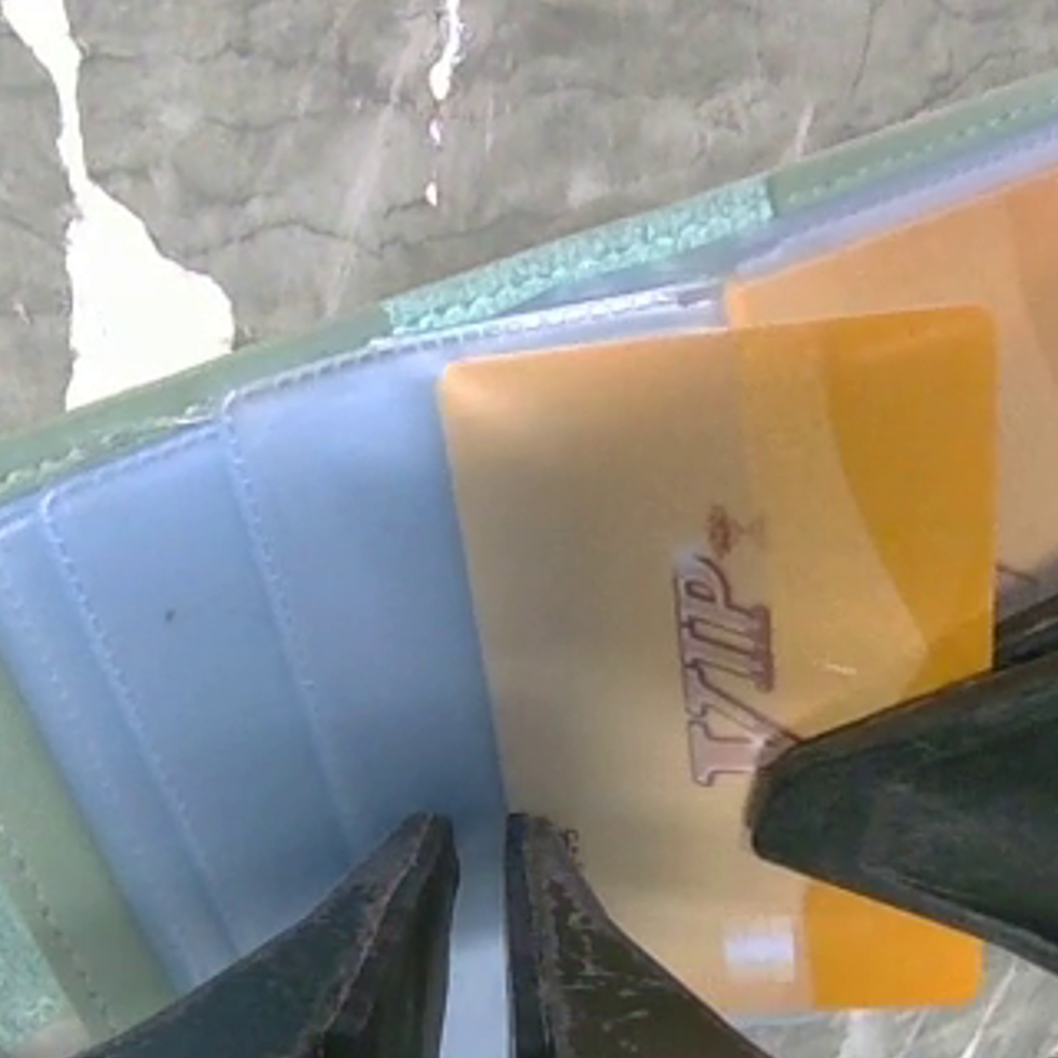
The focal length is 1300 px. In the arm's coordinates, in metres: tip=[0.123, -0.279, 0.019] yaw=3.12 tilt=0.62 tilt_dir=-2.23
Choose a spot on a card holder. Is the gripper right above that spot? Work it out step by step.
Card holder: at (213, 666)
Where the gripper would land: (508, 823)
Gap right in the image ≈ -0.033 m
Gap up in the image ≈ 0.024 m
Image right, in the arm's axes = (cos(yaw), sin(yaw)) = (cos(3.12), sin(3.12)) = (-1.000, 0.022)
Image up, in the arm's axes = (-sin(yaw), cos(yaw)) = (-0.022, -1.000)
Move = gap right × image right + gap up × image up = -0.033 × (-1.000, 0.022) + 0.024 × (-0.022, -1.000) = (0.032, -0.025) m
Target = tip + move = (0.123, -0.279) + (0.032, -0.025) = (0.155, -0.304) m
Length of the move = √(0.032² + (-0.025)²) = 0.041 m
Lined up (within 0.02 m)? 0.041 ≥ 0.02, so no
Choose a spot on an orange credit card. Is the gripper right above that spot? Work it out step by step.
Orange credit card: at (709, 596)
Where the gripper would land: (508, 823)
Gap right in the image ≈ 0.018 m
Gap up in the image ≈ 0.030 m
Image right, in the arm's axes = (cos(yaw), sin(yaw)) = (cos(3.12), sin(3.12)) = (-1.000, 0.022)
Image up, in the arm's axes = (-sin(yaw), cos(yaw)) = (-0.022, -1.000)
Move = gap right × image right + gap up × image up = 0.018 × (-1.000, 0.022) + 0.030 × (-0.022, -1.000) = (-0.019, -0.030) m
Target = tip + move = (0.123, -0.279) + (-0.019, -0.030) = (0.104, -0.309) m
Length of the move = √((-0.019)² + (-0.030)²) = 0.036 m
Lined up (within 0.02 m)? 0.036 ≥ 0.02, so no
